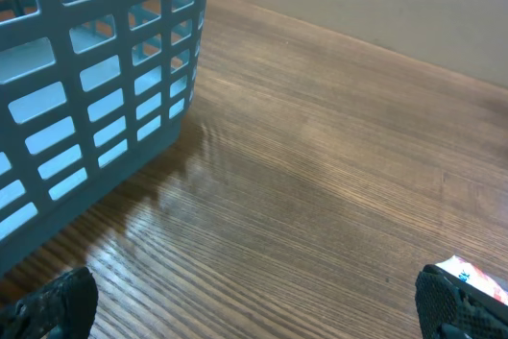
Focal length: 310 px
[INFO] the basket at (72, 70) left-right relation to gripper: Left
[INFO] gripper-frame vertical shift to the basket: 0.051 m up
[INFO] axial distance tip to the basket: 0.088 m
